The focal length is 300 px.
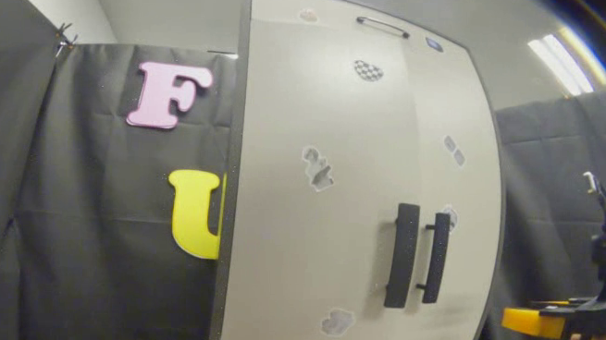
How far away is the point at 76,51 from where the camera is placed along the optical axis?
916 millimetres

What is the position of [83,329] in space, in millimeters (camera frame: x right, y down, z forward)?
(-714, 598, 645)

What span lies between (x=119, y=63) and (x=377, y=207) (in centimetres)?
116.7

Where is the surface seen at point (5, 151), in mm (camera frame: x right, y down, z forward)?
(-921, -146, 596)

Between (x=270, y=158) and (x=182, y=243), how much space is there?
0.657 meters

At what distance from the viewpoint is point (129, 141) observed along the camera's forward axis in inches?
36.58

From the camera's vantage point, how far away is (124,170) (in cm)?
89.1

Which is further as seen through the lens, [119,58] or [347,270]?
[119,58]

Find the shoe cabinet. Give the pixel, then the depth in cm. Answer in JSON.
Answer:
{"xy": [349, 213], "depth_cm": 43.6}

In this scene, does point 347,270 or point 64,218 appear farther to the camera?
point 64,218

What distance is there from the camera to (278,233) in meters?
0.411

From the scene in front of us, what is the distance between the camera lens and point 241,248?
39.7 centimetres

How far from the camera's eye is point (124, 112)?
37.62 inches

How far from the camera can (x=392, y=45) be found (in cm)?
54.6

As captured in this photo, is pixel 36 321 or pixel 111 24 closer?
pixel 36 321

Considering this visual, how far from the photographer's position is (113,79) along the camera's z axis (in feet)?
3.189

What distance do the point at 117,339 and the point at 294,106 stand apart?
100.6 centimetres

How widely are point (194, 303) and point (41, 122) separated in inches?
38.46
